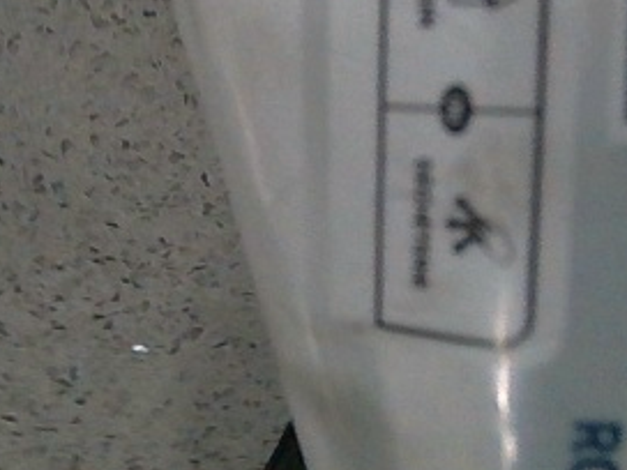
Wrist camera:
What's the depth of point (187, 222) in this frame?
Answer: 18.7 cm
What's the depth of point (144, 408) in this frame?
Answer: 19.1 cm
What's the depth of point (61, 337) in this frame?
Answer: 17.9 cm
